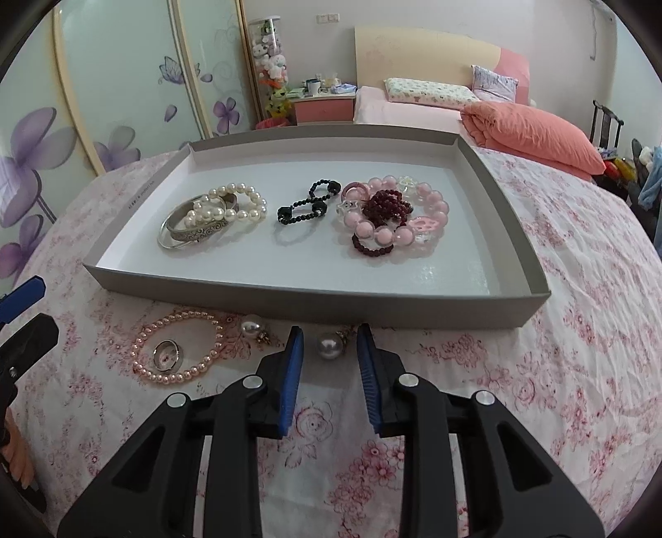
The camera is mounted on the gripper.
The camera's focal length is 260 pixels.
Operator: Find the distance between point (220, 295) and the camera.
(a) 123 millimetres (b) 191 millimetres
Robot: (a)
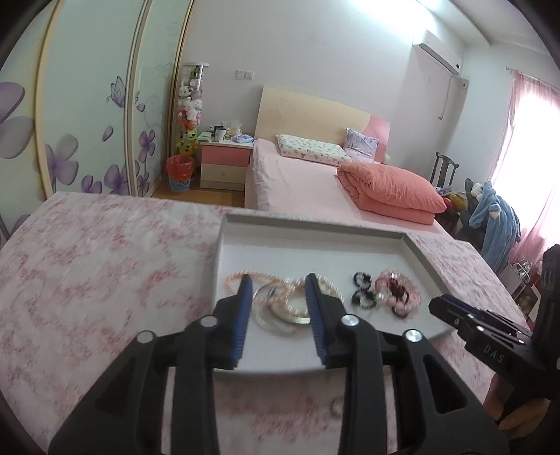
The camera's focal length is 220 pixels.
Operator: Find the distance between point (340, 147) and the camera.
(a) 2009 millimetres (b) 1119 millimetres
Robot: (a)
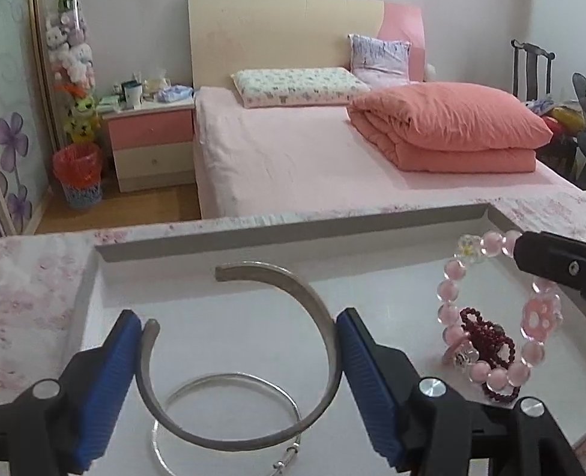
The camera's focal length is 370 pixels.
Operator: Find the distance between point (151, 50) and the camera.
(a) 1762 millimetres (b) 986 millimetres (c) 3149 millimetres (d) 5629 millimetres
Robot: (a)
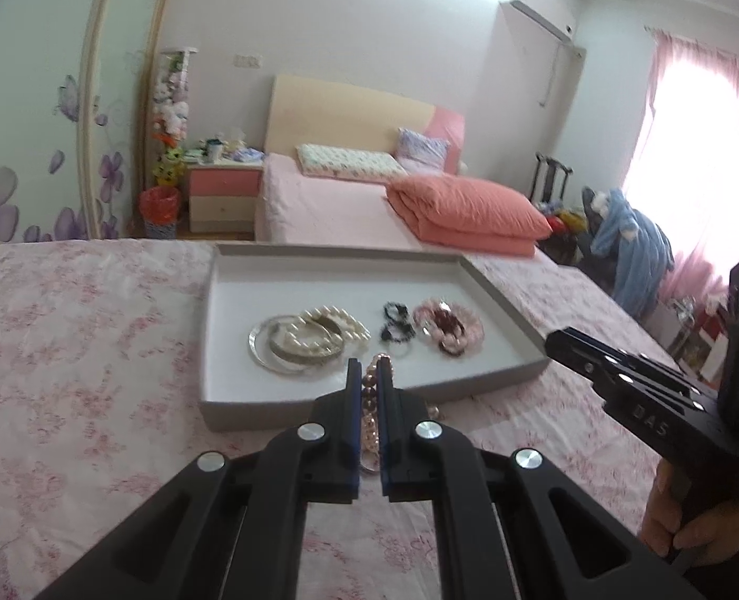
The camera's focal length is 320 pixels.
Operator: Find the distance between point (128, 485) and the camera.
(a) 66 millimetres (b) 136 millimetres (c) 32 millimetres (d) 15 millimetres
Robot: (b)
